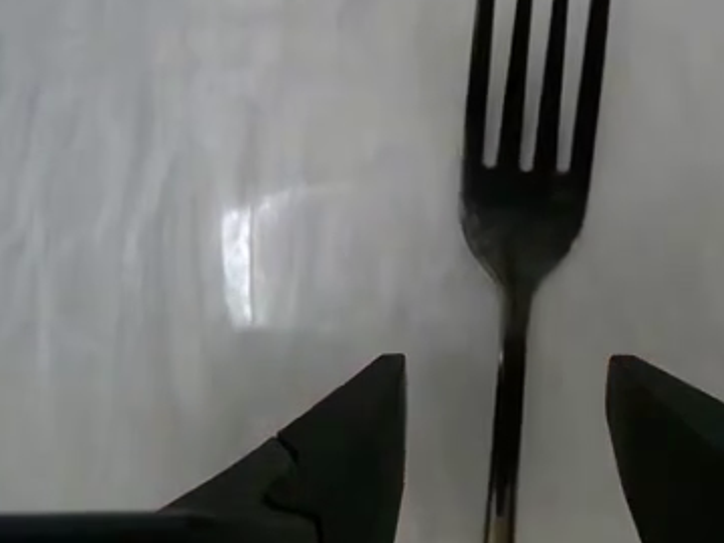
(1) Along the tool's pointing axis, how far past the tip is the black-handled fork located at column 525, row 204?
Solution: Roughly 0.062 metres
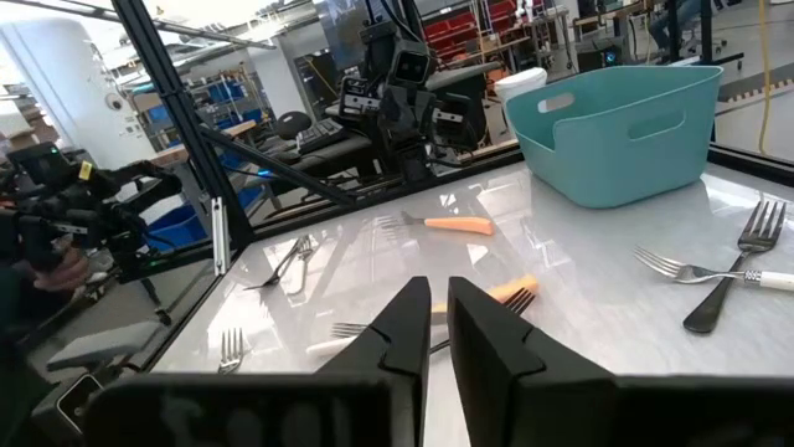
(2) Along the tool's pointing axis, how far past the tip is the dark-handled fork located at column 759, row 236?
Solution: Roughly 0.225 metres
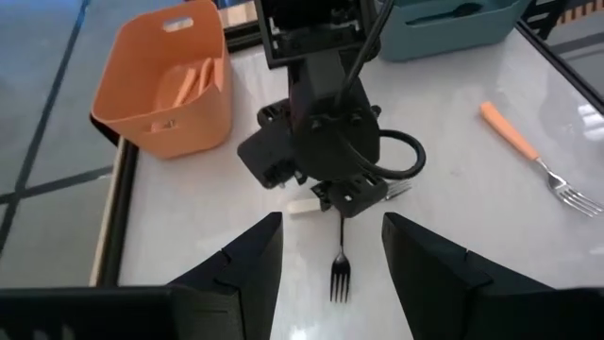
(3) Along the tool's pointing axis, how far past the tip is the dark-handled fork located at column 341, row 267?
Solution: Roughly 0.222 metres
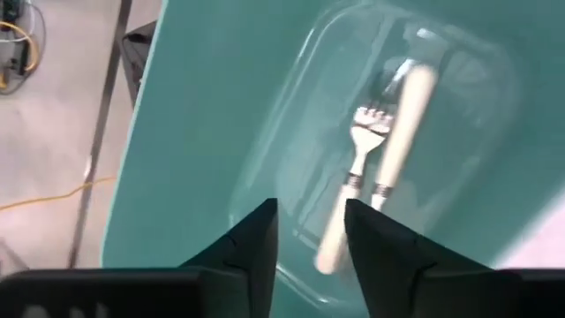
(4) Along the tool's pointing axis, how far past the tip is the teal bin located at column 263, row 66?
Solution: Roughly 0.133 metres
